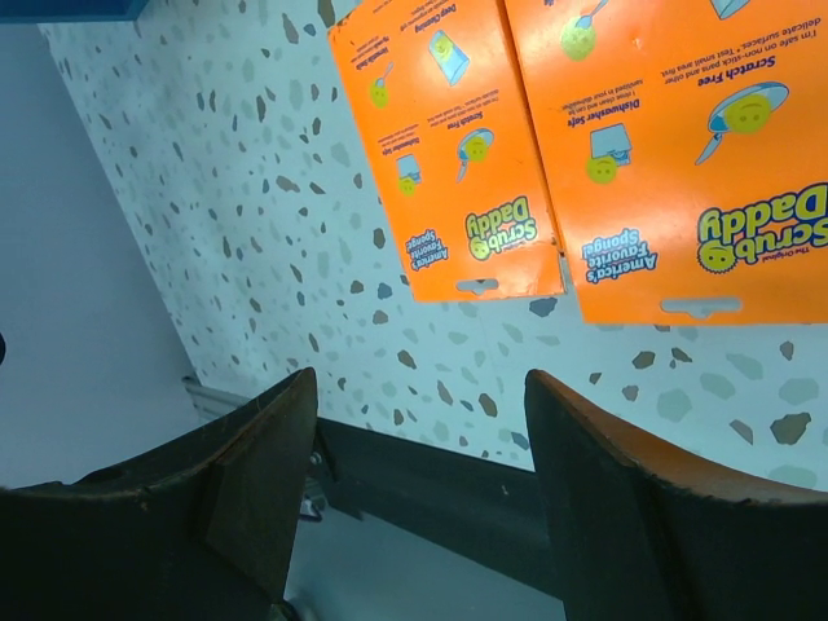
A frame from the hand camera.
**fingertips to the orange packet near 430,74, forward component along the tool axis only?
A: 148 millimeters
B: 243 millimeters
C: 90 millimeters**
A

**Where does the orange packet near 430,74 sit laterally compared with the fingertips?**
right 4 millimeters

